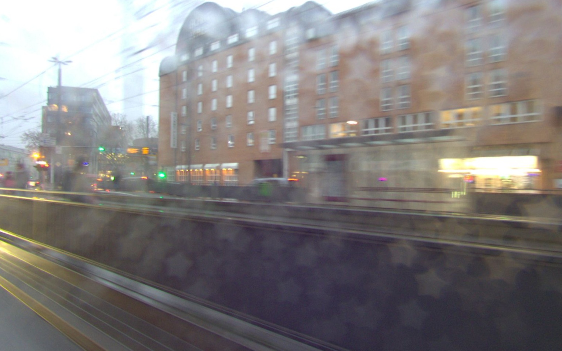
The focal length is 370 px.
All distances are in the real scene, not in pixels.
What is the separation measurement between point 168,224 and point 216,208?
4.47 metres

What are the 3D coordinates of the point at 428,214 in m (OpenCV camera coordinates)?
(5.31, 1.36, 13.27)

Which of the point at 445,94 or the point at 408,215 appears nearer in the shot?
the point at 408,215

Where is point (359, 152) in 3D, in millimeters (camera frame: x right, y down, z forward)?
(3377, -983, 15726)

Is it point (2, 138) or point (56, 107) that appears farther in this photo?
point (56, 107)

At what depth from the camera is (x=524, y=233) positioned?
29.9ft

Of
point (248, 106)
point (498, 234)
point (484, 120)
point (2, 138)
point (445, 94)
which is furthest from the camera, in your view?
point (248, 106)

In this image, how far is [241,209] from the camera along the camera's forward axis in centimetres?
1571

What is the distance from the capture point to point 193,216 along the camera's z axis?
1525 cm

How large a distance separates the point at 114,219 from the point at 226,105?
3977 centimetres

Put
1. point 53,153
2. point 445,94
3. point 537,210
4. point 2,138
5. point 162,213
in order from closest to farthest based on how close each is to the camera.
point 537,210, point 162,213, point 445,94, point 2,138, point 53,153

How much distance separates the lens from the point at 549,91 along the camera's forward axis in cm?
2740

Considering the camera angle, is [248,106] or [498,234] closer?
[498,234]

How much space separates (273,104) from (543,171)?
2839 cm

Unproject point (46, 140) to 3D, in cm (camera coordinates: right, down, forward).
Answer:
(-2839, -411, 4380)

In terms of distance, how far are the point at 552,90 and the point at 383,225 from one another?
79.6 feet

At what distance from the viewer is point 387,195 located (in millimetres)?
14916

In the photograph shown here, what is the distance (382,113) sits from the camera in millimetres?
36068

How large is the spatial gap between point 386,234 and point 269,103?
37524 mm

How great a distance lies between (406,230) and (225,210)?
8.15 meters

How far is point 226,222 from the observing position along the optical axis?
13.2 m

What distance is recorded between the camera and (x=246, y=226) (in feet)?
39.4

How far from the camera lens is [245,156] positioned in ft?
160
